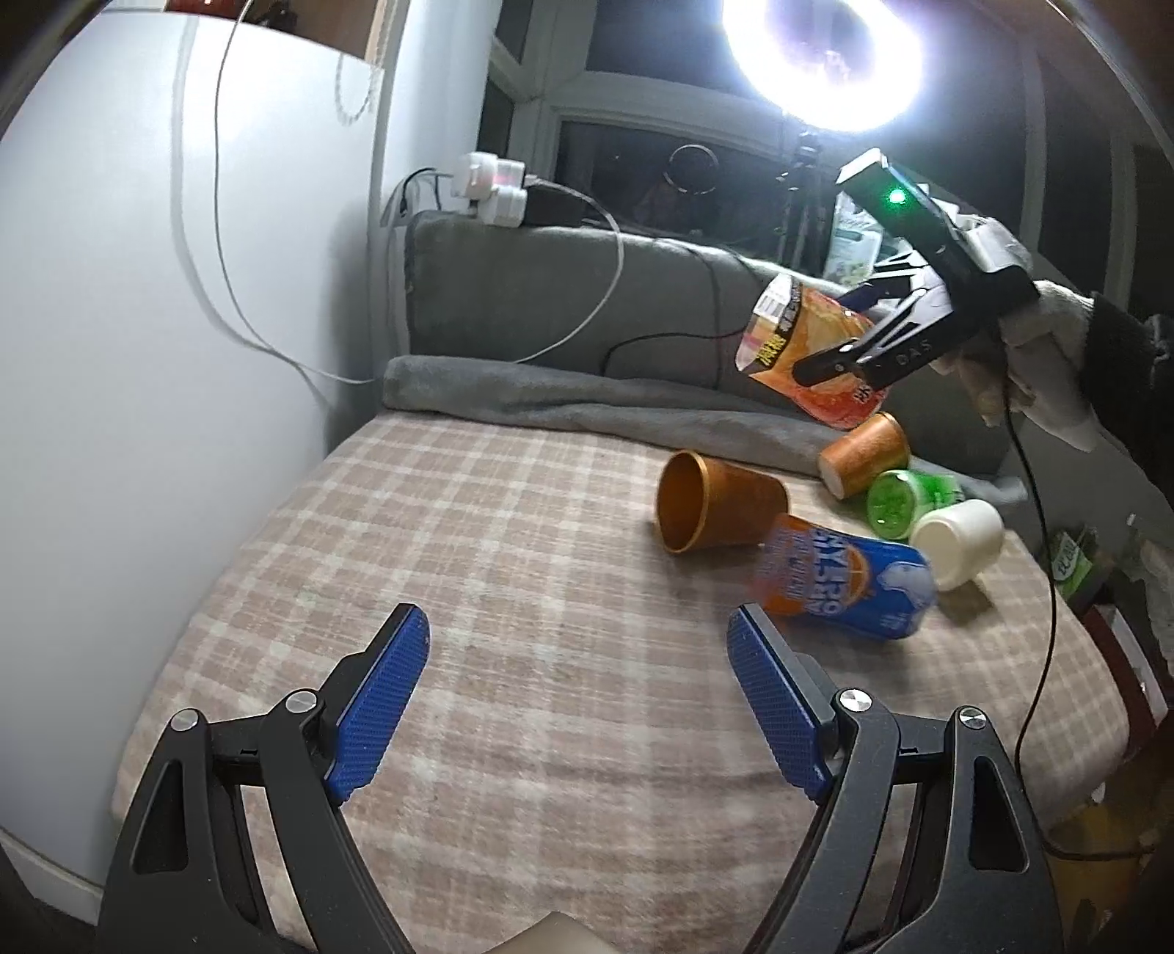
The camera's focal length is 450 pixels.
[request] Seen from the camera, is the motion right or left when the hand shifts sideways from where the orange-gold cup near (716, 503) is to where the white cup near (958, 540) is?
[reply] right
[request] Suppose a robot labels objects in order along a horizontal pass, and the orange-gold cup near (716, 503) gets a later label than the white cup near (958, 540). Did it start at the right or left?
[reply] right
